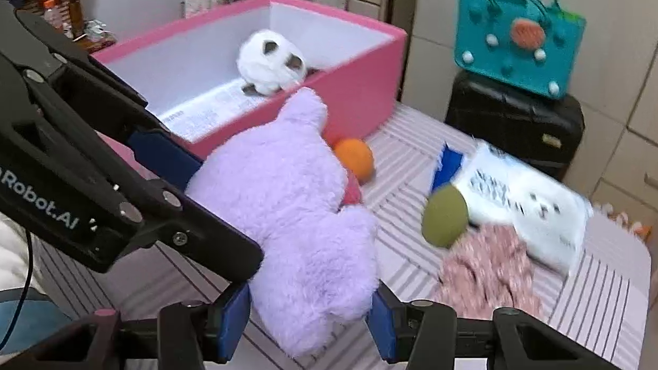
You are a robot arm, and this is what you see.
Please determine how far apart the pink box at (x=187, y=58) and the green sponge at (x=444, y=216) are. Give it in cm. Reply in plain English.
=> The pink box at (x=187, y=58) and the green sponge at (x=444, y=216) are 33cm apart.
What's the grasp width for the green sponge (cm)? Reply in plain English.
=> The green sponge is approximately 5cm in width.
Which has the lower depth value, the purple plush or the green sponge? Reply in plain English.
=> From the camera's viewpoint, the closer of the purple plush and the green sponge is the purple plush.
